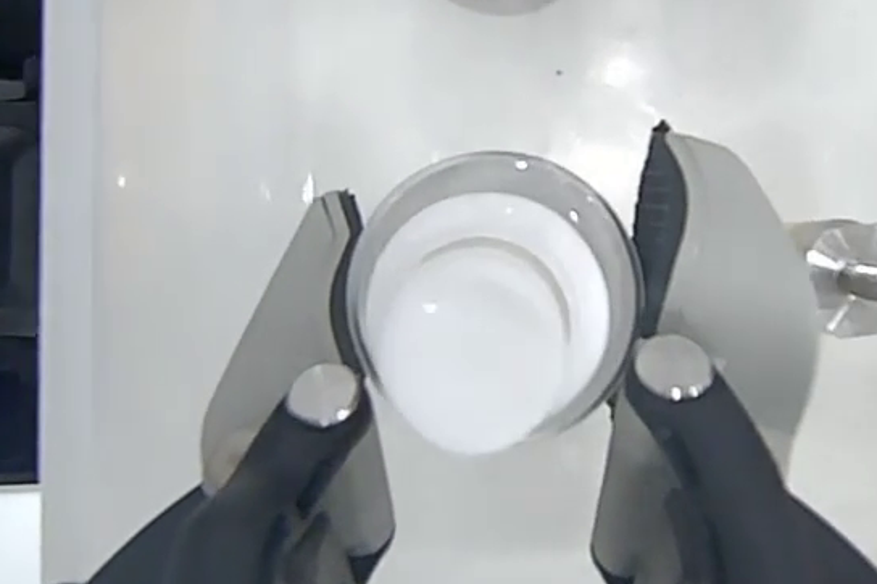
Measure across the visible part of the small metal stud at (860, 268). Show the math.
True size ≈ 2.4 cm
Opposite edges: (853, 220), (871, 336)
Size in pixels = √((871 − 853)² + (336 − 220)²) = 117 px
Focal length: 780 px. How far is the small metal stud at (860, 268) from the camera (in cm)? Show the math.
Depth = focal length × true size / size in pixels = 780 × 2.4 / 117 = 16.0 cm
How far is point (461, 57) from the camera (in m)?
0.20
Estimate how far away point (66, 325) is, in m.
0.10
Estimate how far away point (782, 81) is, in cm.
20.0
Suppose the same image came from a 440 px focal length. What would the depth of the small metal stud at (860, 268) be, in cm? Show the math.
Depth = focal length × true size / size in pixels = 440 × 2.4 / 117 = 9.0 cm
